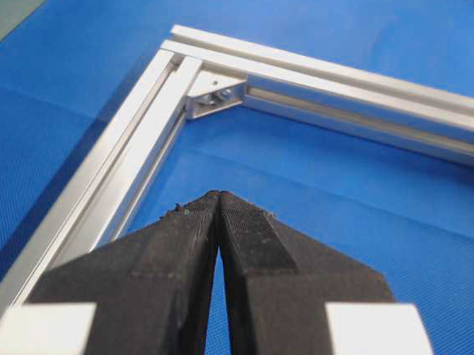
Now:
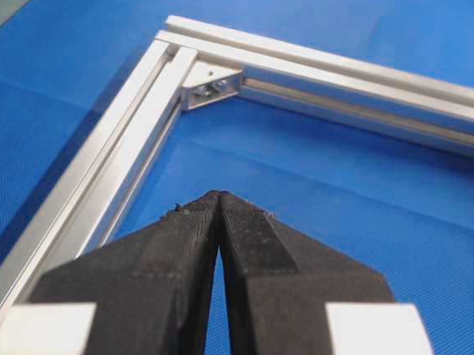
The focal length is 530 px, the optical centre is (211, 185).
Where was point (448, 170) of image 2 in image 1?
[451, 180]
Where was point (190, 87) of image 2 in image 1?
[195, 96]
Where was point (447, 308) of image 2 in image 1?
[451, 317]
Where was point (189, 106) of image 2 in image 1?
[193, 115]
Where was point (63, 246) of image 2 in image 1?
[70, 252]
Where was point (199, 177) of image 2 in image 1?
[204, 185]
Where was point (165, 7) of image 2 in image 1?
[171, 15]
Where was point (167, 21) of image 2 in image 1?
[172, 30]
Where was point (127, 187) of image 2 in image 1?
[133, 194]
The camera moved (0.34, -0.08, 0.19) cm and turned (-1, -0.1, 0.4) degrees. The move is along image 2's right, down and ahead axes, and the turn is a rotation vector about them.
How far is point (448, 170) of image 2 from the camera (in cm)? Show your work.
In image 1: (451, 180)
Lens distortion: small
With the camera's turn undone = (451, 180) rotated by (1, 0.1, -0.4) degrees = (452, 169)
Disparity in x = 452 - 448 = 4 px, too small to triangulate
Estimated depth ~ 30.9 cm
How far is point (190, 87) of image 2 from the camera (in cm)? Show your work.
In image 1: (195, 96)
Lens distortion: small
With the camera's turn undone = (195, 96) rotated by (1, 0.1, -0.4) degrees = (195, 87)
Disparity in x = 195 - 190 = 5 px, too small to triangulate
Estimated depth ~ 31.0 cm
